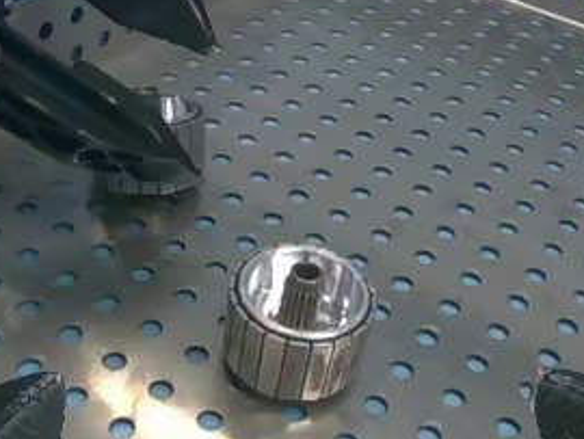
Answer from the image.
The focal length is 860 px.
(1) Work out whether the point at <111, 422> or the point at <392, 306> is the more distant one.
Solution: The point at <392, 306>
(2) The point at <81, 81> — depth? Roughly is fine.
Solution: 9 inches
(3) How much farther from the camera is the point at <373, 85> than the point at <226, 316>? Roughly is fine.
Solution: 5 inches
(4) What's the camera depth reading for the point at <288, 117>? Roughly is fine.
Solution: 12 inches
(5) Work out how far the point at <392, 306> is from the point at <111, 422>. Roughly is fine.
Solution: 4 inches
(6) How far do you reckon the point at <81, 81> is from the point at <226, 316>? Roughly is fine.
Solution: 3 inches
(7) What's the straight distance from the point at <288, 117> over to the point at <429, 221>? Roughly is fine.
Solution: 3 inches
